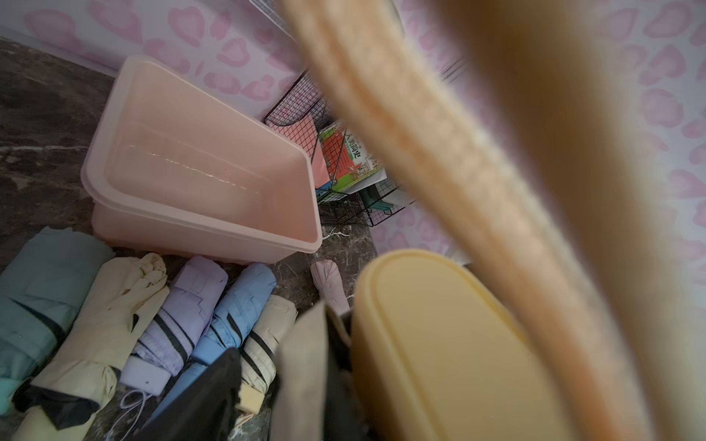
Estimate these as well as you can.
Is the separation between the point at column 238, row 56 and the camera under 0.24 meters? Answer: no
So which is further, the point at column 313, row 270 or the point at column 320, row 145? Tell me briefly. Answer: The farther one is the point at column 320, row 145.
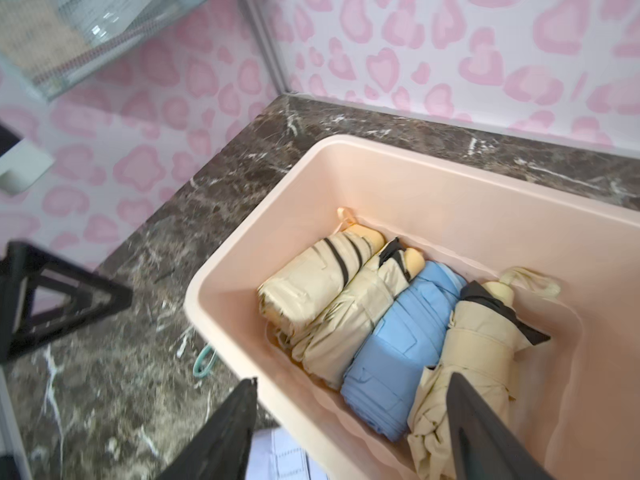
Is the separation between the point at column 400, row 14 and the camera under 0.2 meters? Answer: no
